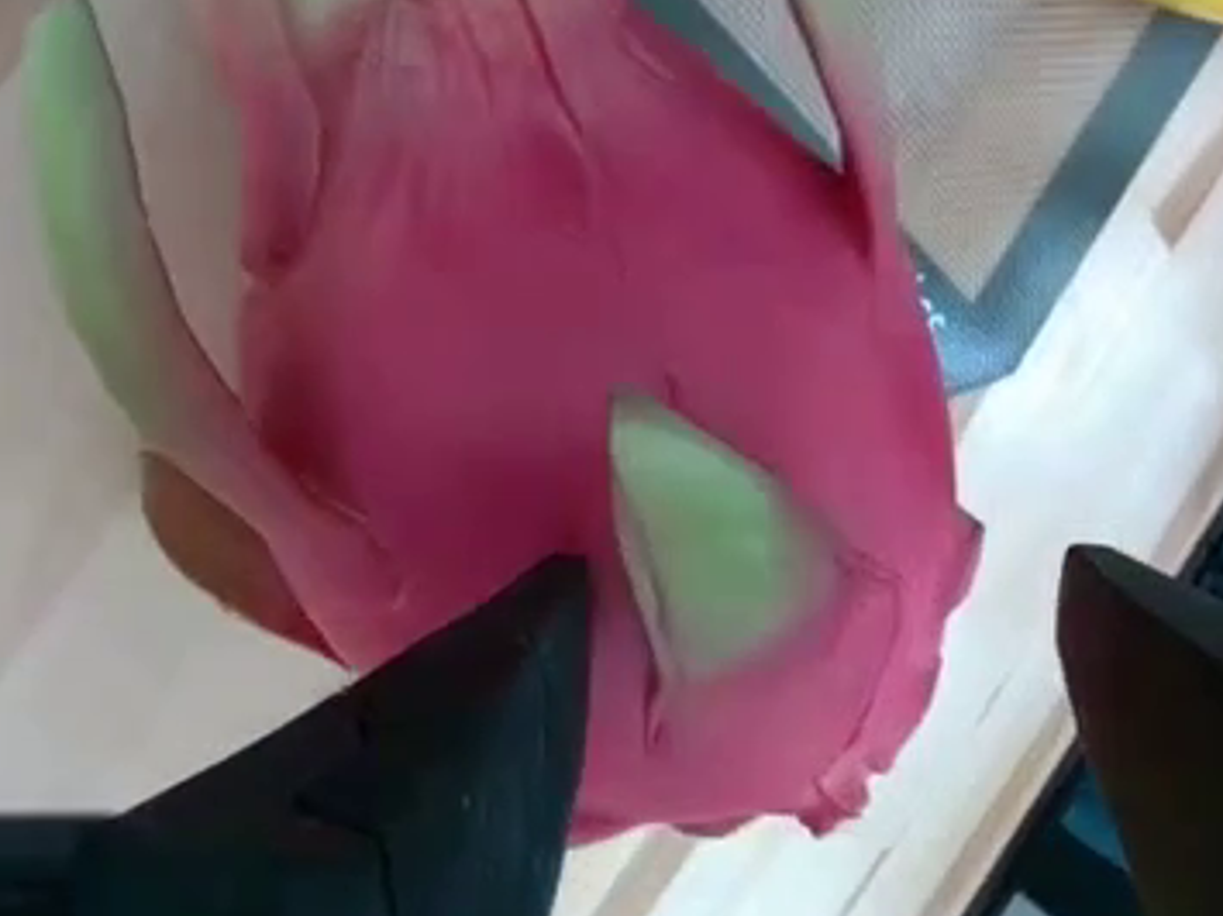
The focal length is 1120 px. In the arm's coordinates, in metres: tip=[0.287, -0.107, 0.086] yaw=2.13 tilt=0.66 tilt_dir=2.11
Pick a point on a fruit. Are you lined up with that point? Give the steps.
Fruit: pixel (573, 397)
Spot straight below the gripper: (740, 551)
Error right in the picture ≈ -0.012 m
Error up in the picture ≈ 0.017 m
Picture right, in the arm's axes = (cos(yaw), sin(yaw)) = (cos(2.13), sin(2.13)) = (-0.531, 0.848)
Picture up, in the arm's axes = (-sin(yaw), cos(yaw)) = (-0.848, -0.531)
Move = error right · picture right + error up · picture up = -0.012 · (-0.531, 0.848) + 0.017 · (-0.848, -0.531) = (-0.008, -0.019) m
Target = tip + move = (0.287, -0.107) + (-0.008, -0.019) = (0.279, -0.126) m
Length of the move = √((-0.008)² + (-0.019)²) = 0.021 m
Lined up (within 0.02 m)? 0.021 ≥ 0.02, so no
